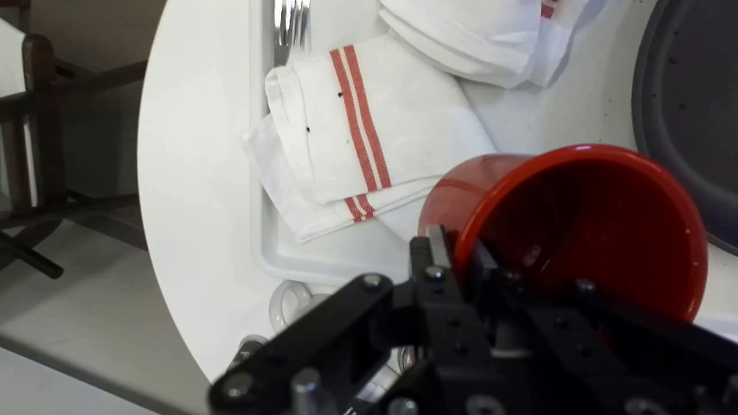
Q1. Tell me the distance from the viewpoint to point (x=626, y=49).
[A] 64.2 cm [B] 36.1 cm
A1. [B] 36.1 cm

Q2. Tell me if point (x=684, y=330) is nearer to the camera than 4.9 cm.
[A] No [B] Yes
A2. [A] No

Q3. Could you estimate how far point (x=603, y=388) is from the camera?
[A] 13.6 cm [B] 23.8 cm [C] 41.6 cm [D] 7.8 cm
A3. [D] 7.8 cm

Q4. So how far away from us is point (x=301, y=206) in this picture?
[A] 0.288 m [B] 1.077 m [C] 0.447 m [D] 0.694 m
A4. [C] 0.447 m

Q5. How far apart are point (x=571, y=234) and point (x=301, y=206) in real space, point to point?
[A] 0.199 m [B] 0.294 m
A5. [B] 0.294 m

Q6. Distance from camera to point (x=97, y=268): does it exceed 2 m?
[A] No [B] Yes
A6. [A] No

